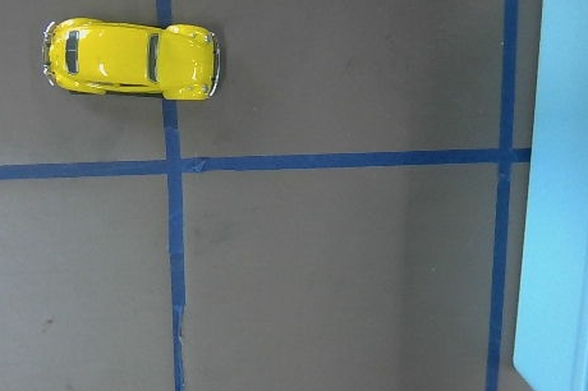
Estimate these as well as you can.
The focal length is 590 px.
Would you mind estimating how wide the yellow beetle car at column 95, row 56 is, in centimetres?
4.3 cm.

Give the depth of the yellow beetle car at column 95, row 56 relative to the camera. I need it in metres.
0.368 m.

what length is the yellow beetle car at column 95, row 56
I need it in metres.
0.114 m.

